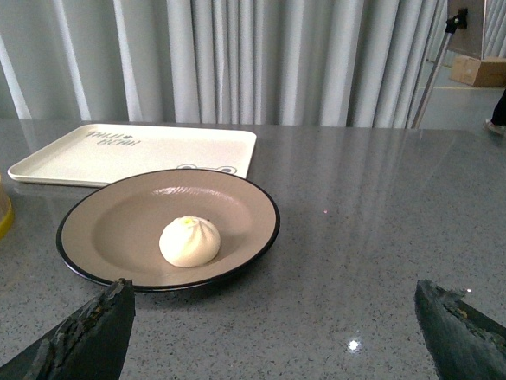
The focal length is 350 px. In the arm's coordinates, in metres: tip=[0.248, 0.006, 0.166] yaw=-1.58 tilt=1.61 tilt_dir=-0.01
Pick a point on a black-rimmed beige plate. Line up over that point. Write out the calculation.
Black-rimmed beige plate: at (107, 235)
Spot straight below the gripper: below the picture
Gap right in the picture ≈ -0.153 m
Gap up in the picture ≈ 0.233 m
Picture right, in the arm's axes = (cos(yaw), sin(yaw)) = (cos(-1.58), sin(-1.58)) = (-0.009, -1.000)
Picture up, in the arm's axes = (-sin(yaw), cos(yaw)) = (1.000, -0.009)
Move = gap right * picture right + gap up * picture up = -0.153 * (-0.009, -1.000) + 0.233 * (1.000, -0.009) = (0.234, 0.151) m
Goal = tip + move = (0.248, 0.006) + (0.234, 0.151) = (0.482, 0.157) m
Distance to move = sqrt(0.234^2 + 0.151^2) = 0.278 m
Lined up before the move (within 0.02 m)? 0.278 >= 0.02, so no
